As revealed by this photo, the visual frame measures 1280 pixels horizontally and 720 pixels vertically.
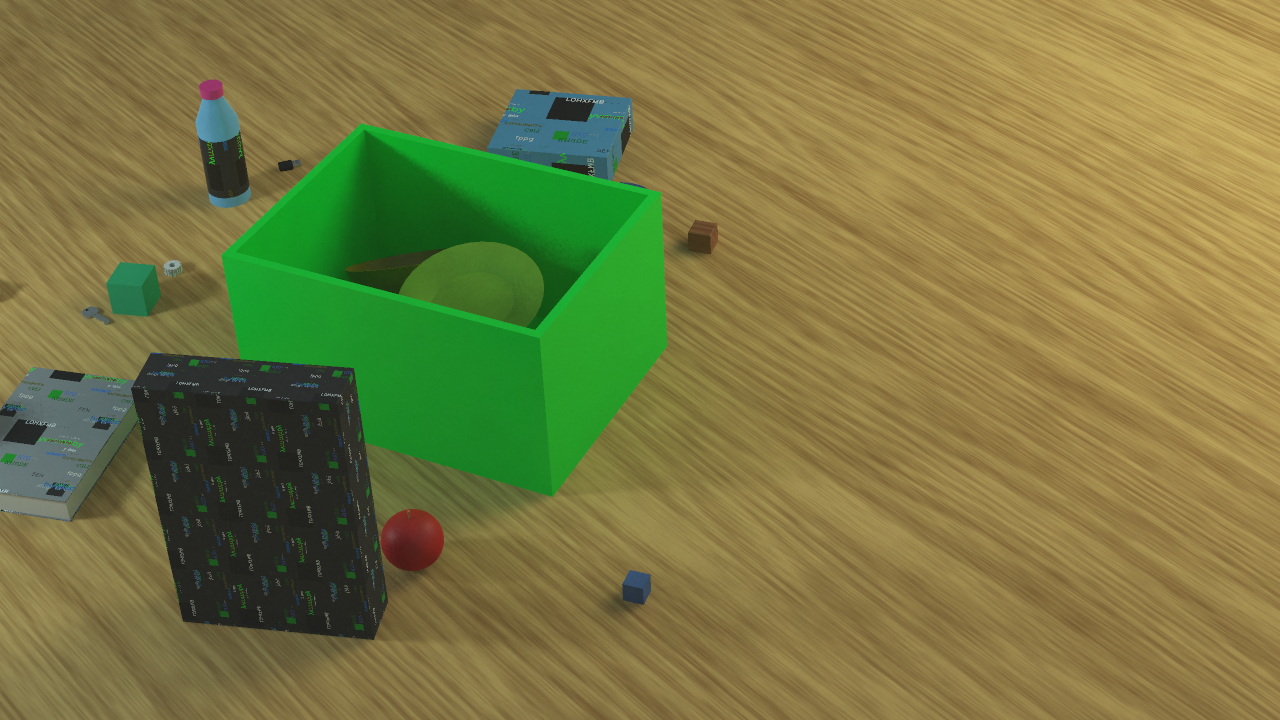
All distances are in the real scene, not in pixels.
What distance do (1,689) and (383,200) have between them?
2.573 feet

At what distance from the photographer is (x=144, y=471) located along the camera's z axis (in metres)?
2.575

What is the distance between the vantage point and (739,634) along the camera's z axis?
7.642ft

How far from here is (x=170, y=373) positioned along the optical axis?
2202 millimetres

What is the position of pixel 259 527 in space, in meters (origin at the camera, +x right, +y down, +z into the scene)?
(-0.381, 0.168, 2.272)

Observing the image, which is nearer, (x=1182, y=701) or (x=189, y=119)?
(x=1182, y=701)

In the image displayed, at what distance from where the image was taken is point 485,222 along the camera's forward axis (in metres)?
2.724

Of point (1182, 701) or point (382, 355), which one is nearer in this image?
point (1182, 701)

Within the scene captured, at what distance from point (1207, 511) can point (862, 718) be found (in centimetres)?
49.0

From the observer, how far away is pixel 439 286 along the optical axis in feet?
8.546

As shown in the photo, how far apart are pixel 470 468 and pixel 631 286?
27.5cm

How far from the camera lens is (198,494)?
225.8 centimetres

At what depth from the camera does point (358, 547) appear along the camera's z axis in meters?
2.265

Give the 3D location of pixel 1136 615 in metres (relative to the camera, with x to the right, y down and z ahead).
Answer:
(0.509, 0.262, 2.328)

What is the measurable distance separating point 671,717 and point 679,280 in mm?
743

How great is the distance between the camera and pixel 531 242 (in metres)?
2.709

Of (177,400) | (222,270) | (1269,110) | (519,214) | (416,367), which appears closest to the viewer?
(177,400)
